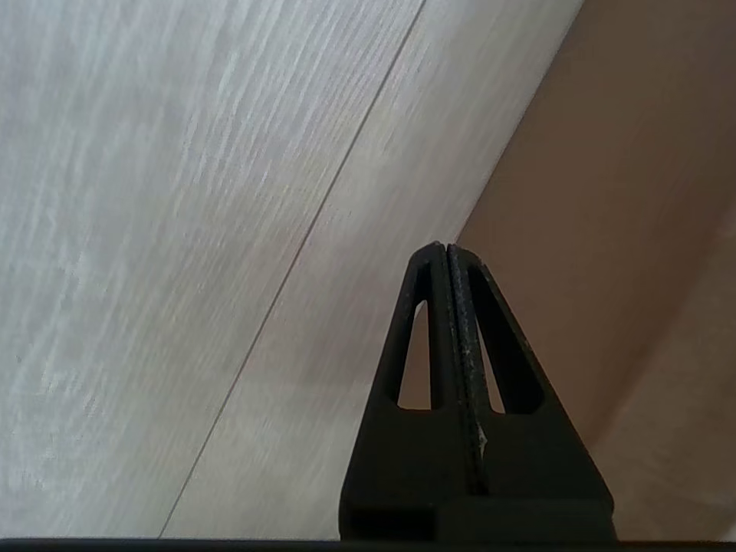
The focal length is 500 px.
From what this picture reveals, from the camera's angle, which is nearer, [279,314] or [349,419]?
[279,314]

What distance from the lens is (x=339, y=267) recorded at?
22.8 centimetres

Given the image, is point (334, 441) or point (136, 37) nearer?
point (136, 37)

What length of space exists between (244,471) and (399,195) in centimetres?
19.9

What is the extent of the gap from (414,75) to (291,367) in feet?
0.504

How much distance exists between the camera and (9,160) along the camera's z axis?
164mm

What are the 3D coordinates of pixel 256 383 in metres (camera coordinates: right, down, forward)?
(-0.057, 0.055, 0.259)

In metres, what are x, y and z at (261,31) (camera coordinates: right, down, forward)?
(-0.034, -0.078, 0.161)

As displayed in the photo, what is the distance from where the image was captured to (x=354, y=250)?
0.737 ft

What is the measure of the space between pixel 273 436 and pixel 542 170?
207 millimetres

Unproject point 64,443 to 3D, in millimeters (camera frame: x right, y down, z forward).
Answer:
(-145, 81, 247)

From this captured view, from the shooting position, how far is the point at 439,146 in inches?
8.05

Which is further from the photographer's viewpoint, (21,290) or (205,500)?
(205,500)

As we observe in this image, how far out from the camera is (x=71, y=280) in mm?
195

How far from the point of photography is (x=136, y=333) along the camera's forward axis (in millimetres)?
218

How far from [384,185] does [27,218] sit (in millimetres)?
128

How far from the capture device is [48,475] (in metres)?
0.257

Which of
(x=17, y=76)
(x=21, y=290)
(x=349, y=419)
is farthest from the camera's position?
(x=349, y=419)

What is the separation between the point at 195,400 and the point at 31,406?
67 millimetres

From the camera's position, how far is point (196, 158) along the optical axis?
0.180 meters

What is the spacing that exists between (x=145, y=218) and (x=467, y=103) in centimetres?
13.0

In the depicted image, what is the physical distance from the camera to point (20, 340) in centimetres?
20.5

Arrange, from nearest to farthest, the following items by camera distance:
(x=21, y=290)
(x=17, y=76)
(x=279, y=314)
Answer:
(x=17, y=76)
(x=21, y=290)
(x=279, y=314)
